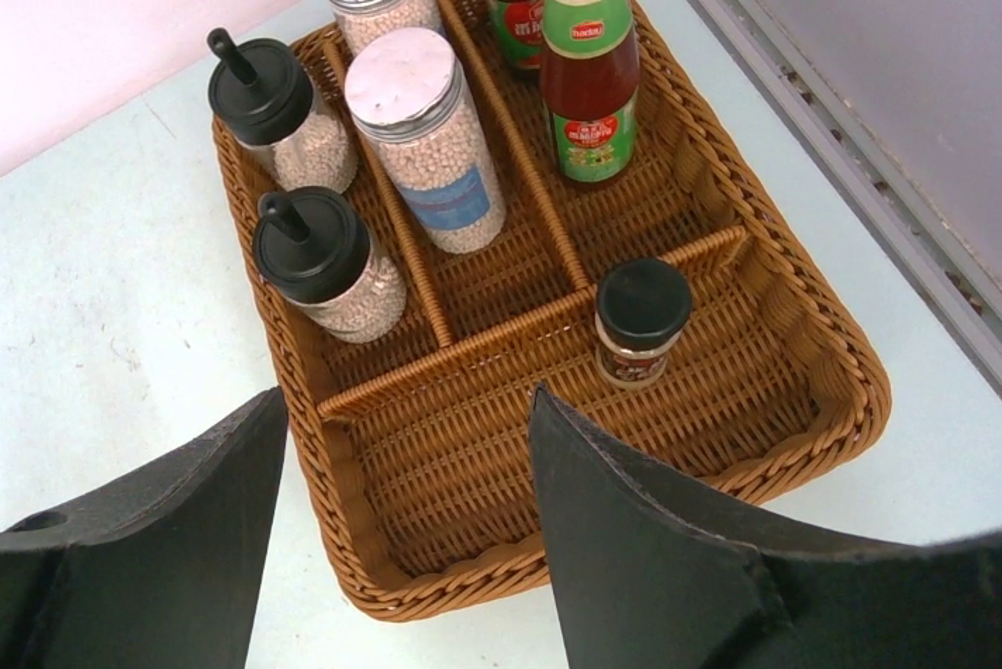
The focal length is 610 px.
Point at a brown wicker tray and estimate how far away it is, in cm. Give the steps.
Location: (764, 407)
Endpoints: (277, 372), (762, 190)
Apparent size = sqrt((762 - 277)^2 + (372 - 190)^2) = 518 px
True size: about 29.1 cm
Distance from the camera = focal length * true size / apparent size = 610 * 29.1 / 518 = 34.3 cm
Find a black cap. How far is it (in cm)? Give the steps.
Location: (313, 233)
Endpoints: (252, 245), (369, 245)
Apparent size = 369 - 252 = 117 px
True size: about 6.5 cm
Distance from the camera = focal length * true size / apparent size = 610 * 6.5 / 117 = 33.9 cm
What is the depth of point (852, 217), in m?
0.36
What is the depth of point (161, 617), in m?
0.07
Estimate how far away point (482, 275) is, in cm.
41.4
